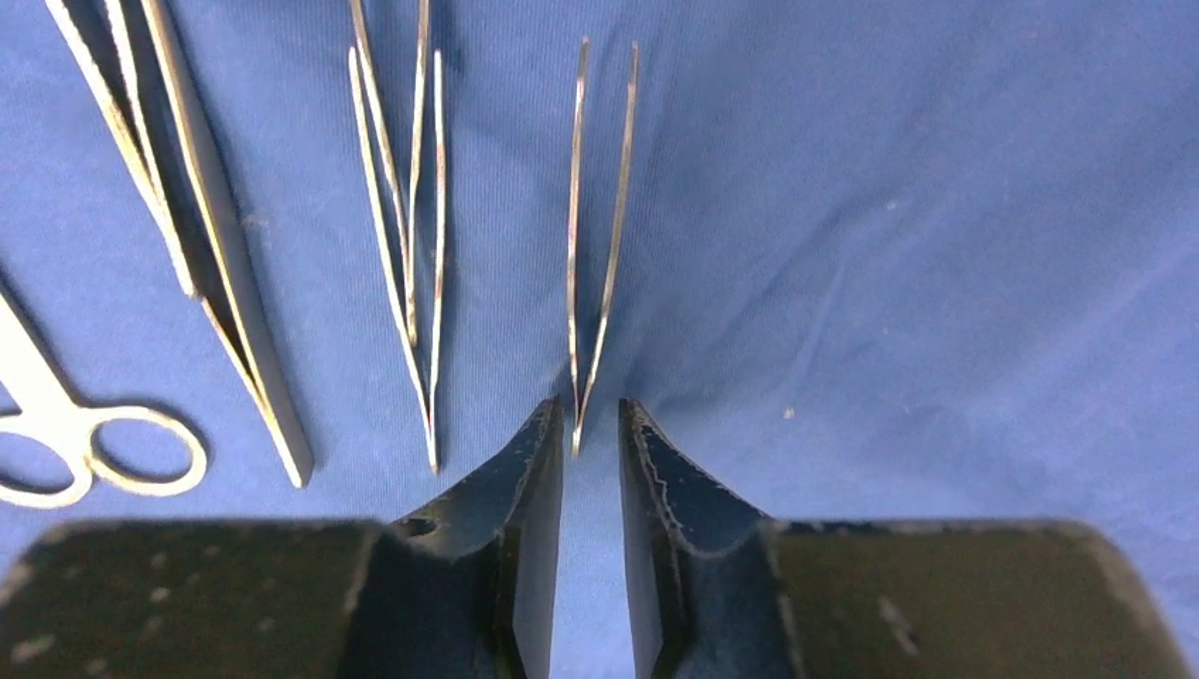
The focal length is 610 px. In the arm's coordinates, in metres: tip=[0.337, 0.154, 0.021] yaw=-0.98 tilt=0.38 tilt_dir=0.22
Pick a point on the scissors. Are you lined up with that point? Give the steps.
Scissors: at (55, 420)
Where the gripper would land: (588, 402)
Offset right in the image: about -0.121 m
Offset up in the image: about 0.006 m (measured in the arm's xy plane; from this camera angle, the point appears below the landing spot)
Image right, in the arm's axes = (cos(yaw), sin(yaw)) = (cos(-0.98), sin(-0.98)) = (0.557, -0.830)
Image up, in the arm's axes = (-sin(yaw), cos(yaw)) = (0.830, 0.557)
Move = offset right * image right + offset up * image up = -0.121 * (0.557, -0.830) + 0.006 * (0.830, 0.557) = (-0.062, 0.104) m
New position = tip + move = (0.337, 0.154) + (-0.062, 0.104) = (0.275, 0.258) m
Distance to move = sqrt((-0.062)^2 + 0.104^2) = 0.121 m
Lined up (within 0.02 m)? 0.121 >= 0.02, so no
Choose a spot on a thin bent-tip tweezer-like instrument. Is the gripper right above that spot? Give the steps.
Thin bent-tip tweezer-like instrument: at (147, 98)
Where the gripper would land: (588, 402)
Offset right in the image: about -0.075 m
Offset up in the image: about 0.075 m
Image right, in the arm's axes = (cos(yaw), sin(yaw)) = (cos(-0.98), sin(-0.98)) = (0.557, -0.830)
Image up, in the arm's axes = (-sin(yaw), cos(yaw)) = (0.830, 0.557)
Move = offset right * image right + offset up * image up = -0.075 * (0.557, -0.830) + 0.075 * (0.830, 0.557) = (0.020, 0.104) m
New position = tip + move = (0.337, 0.154) + (0.020, 0.104) = (0.357, 0.258) m
Distance to move = sqrt(0.020^2 + 0.104^2) = 0.106 m
Lined up (within 0.02 m)? 0.106 >= 0.02, so no
